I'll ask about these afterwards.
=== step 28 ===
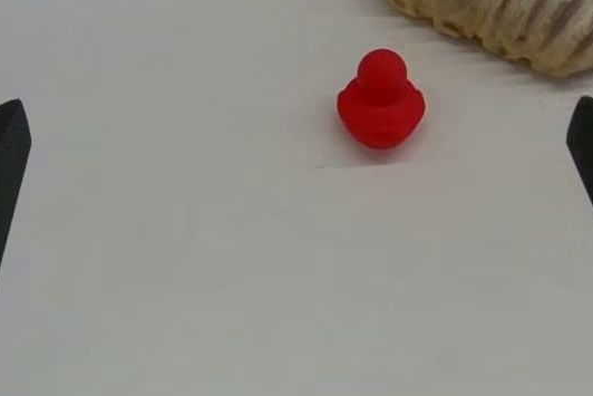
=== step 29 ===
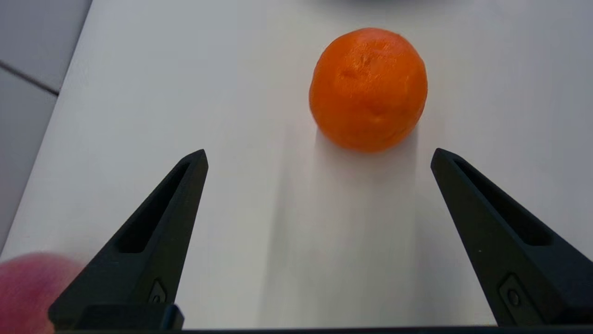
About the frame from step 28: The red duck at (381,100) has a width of 1.7 inches.
